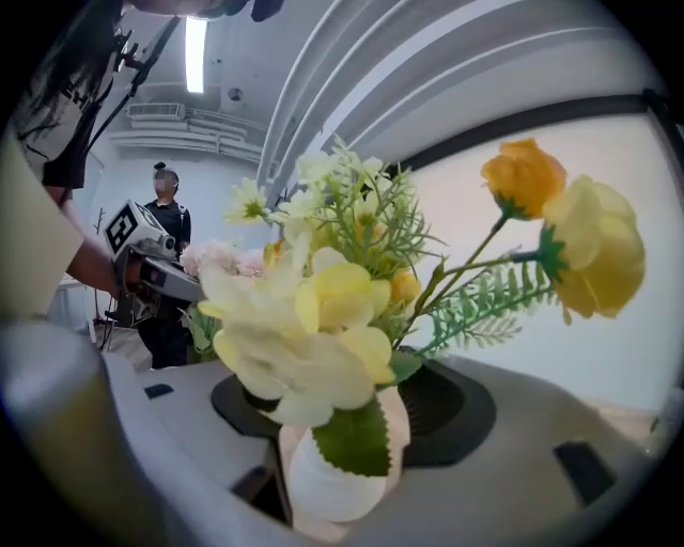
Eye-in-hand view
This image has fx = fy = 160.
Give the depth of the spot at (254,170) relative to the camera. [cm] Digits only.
208.7
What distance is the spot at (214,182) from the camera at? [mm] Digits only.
1767
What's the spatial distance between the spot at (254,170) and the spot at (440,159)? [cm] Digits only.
252.8
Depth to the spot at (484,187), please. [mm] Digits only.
577
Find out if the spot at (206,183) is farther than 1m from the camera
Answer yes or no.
yes
